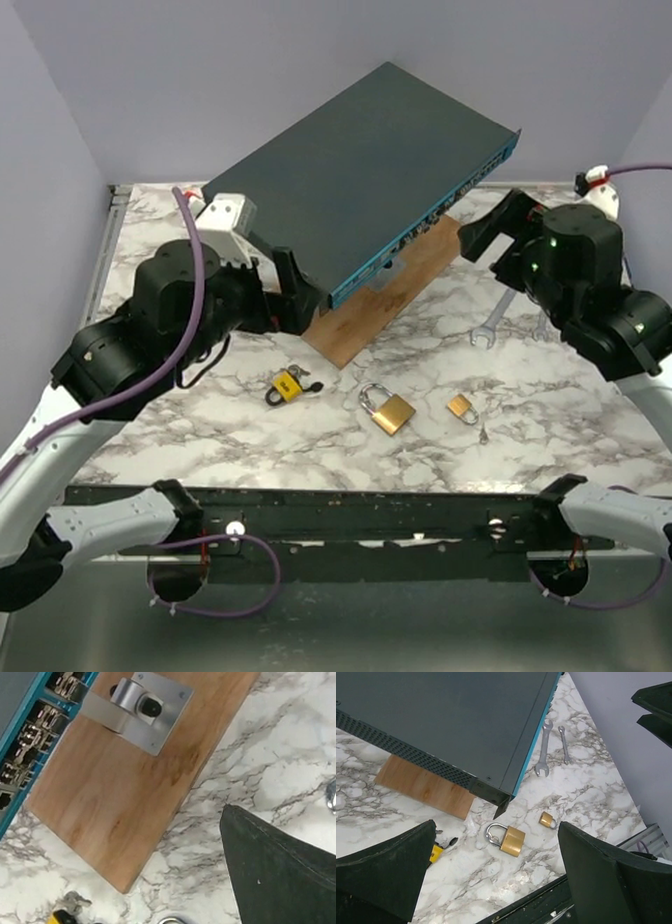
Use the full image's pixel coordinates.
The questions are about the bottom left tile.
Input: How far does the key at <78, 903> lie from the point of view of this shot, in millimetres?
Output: 564 millimetres from the camera.
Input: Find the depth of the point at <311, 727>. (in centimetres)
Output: Approximately 47.4 centimetres.
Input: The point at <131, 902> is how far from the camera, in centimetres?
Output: Close to 53.3 centimetres.
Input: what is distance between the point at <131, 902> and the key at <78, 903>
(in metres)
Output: roughly 0.083 metres
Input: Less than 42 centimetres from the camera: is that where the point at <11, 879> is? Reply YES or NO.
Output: NO
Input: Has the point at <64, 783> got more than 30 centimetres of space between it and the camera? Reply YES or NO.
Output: YES
